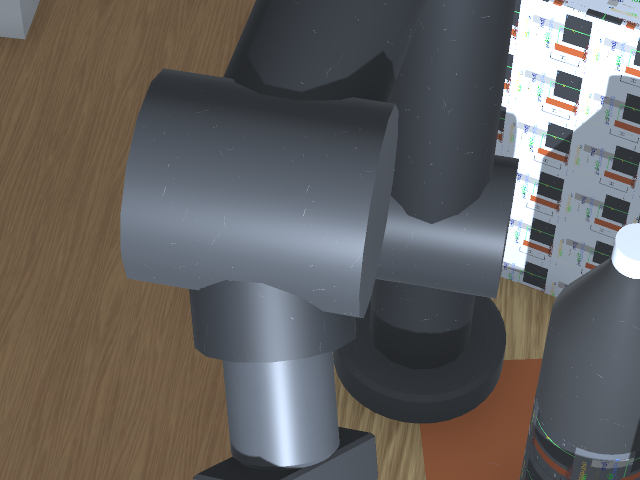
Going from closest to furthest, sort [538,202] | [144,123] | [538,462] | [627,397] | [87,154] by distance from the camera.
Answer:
[144,123] < [627,397] < [538,462] < [538,202] < [87,154]

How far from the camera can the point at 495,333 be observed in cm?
131.8

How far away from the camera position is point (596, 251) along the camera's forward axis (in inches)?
52.29

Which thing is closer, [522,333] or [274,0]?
[274,0]

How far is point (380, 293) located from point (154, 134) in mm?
516

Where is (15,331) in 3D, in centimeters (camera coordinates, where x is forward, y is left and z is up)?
(224.3, 39.6, -11.9)

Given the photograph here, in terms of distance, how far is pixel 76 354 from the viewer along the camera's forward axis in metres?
2.220

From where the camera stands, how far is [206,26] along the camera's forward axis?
103.81 inches

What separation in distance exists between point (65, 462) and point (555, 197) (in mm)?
989

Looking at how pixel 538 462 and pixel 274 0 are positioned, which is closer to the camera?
pixel 274 0

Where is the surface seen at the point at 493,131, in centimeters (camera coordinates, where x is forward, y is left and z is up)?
(114.1, -11.5, 7.2)

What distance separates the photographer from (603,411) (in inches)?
42.08

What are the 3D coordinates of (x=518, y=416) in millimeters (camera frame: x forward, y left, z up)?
(1310, -151, -134)

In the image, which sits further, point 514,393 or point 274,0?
point 514,393

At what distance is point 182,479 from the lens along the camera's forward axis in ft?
6.884

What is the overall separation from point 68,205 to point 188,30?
391mm

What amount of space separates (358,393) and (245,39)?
1.777 ft

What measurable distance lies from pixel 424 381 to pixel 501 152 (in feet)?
0.596

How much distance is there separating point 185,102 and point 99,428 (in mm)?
1422

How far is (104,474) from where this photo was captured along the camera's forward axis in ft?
6.893

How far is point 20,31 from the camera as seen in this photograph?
2.594 metres

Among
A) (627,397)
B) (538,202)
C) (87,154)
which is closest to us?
(627,397)

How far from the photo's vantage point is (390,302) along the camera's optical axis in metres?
1.252
